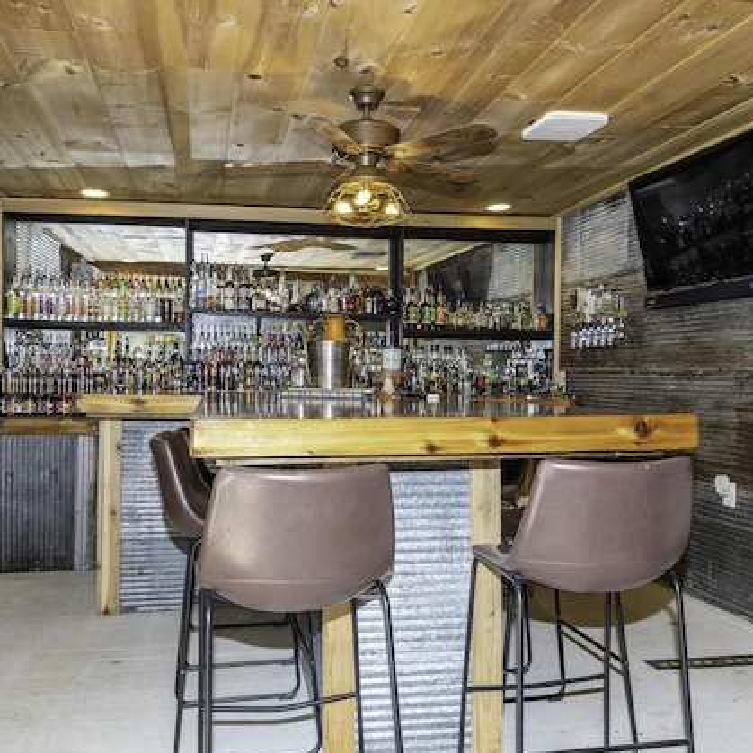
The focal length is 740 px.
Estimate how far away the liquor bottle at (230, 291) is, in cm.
521.1
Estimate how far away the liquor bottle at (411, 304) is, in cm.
553.9
